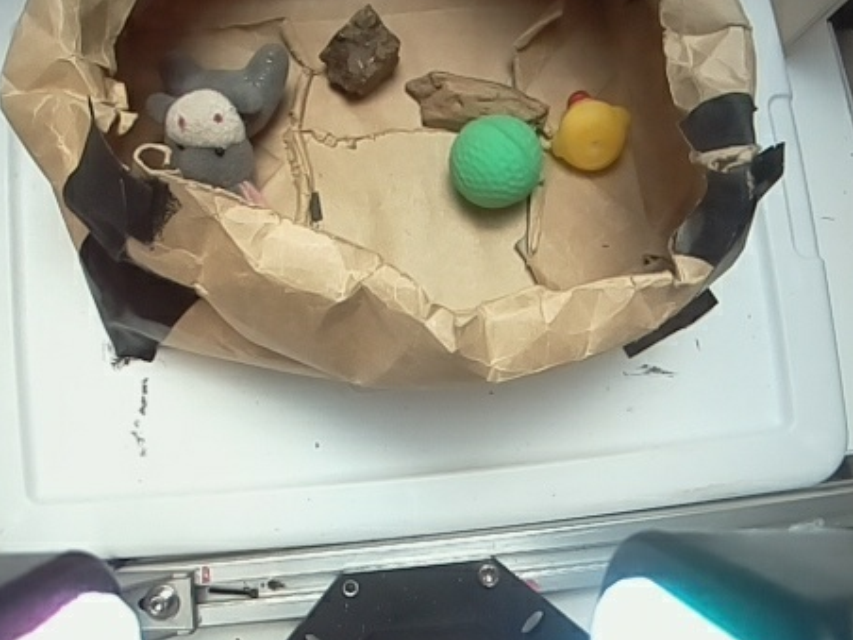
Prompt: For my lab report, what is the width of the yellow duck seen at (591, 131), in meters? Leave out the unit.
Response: 0.030

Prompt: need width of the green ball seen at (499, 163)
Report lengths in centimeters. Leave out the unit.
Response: 4.0

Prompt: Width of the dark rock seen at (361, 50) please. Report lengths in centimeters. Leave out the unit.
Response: 3.7

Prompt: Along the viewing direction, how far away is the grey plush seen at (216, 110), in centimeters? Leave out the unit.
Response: 25.8

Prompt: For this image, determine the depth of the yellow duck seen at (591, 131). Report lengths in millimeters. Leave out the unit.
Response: 271

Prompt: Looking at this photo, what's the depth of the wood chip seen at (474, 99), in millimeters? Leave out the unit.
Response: 283

